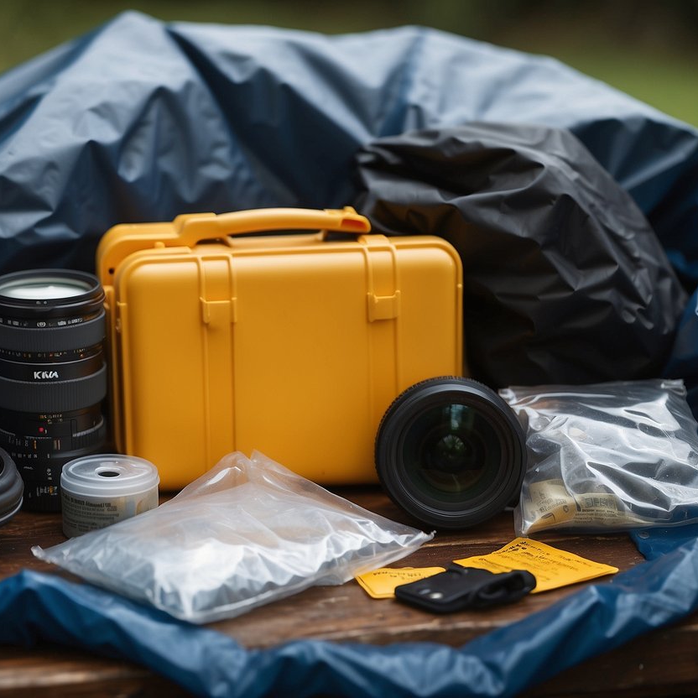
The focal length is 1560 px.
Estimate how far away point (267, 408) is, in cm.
111.0
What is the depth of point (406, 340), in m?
1.115
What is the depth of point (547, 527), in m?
1.071
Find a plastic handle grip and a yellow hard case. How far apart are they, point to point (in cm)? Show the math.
Plastic handle grip: at (269, 223), depth: about 113.2 cm
Yellow hard case: at (271, 335), depth: about 110.0 cm
Gap across the image: about 8.2 cm
Depth gap = 113.2 - 110.0 = 3.2 cm
Total distance = sqrt(gap across the image^2 + depth gap^2) = sqrt(8.2^2 + 3.2^2) = 8.8 cm
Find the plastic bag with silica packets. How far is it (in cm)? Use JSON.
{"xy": [237, 544], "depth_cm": 100.0}
